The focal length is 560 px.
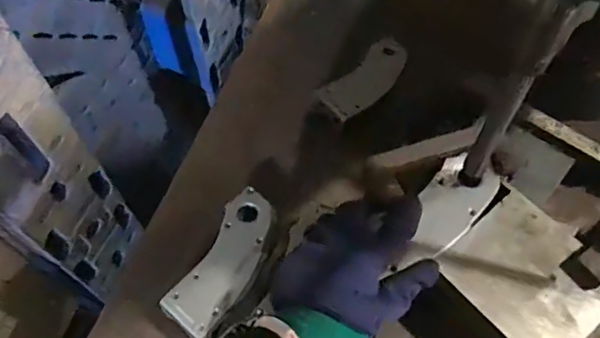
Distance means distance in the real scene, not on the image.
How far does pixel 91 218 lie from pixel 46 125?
0.198 meters

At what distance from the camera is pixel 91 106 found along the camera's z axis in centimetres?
91.7

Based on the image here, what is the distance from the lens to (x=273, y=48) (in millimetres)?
797

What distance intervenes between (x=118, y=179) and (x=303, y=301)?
767 mm

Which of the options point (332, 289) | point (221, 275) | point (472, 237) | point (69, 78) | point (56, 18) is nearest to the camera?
point (332, 289)

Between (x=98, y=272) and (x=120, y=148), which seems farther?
(x=120, y=148)

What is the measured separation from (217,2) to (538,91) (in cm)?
54.8

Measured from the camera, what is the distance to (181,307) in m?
0.595

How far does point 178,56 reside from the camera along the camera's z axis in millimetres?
1069

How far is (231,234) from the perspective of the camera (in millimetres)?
644

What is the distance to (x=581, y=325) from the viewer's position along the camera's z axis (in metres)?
0.477

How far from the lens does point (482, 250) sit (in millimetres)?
512

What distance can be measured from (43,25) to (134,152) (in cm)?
40.4

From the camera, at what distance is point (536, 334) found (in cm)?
47.5

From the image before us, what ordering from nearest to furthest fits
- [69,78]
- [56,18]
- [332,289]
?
1. [332,289]
2. [56,18]
3. [69,78]

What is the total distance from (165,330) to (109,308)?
0.069 metres

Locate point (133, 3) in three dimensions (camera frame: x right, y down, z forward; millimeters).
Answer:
(-277, -275, 915)

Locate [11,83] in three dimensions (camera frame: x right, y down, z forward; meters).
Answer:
(-0.309, -0.091, 0.585)

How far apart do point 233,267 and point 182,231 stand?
0.103 m

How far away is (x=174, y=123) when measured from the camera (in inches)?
46.20

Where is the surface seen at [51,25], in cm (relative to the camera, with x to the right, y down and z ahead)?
(-35.2, -20.3, 77.4)

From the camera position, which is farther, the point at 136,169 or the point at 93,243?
the point at 136,169

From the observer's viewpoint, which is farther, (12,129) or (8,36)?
(12,129)
